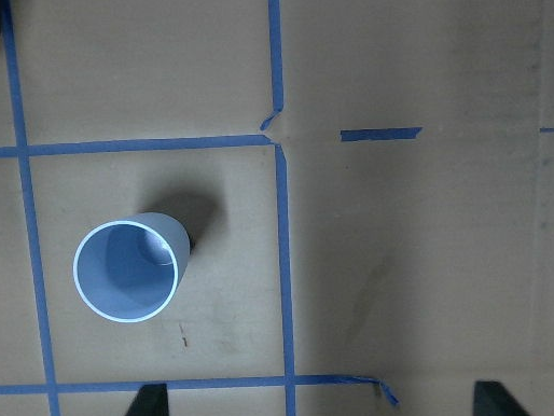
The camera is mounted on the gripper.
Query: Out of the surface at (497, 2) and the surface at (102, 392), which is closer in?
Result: the surface at (497, 2)
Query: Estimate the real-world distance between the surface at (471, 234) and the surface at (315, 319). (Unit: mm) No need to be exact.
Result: 170 mm
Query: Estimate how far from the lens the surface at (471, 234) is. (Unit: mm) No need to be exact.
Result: 467 mm
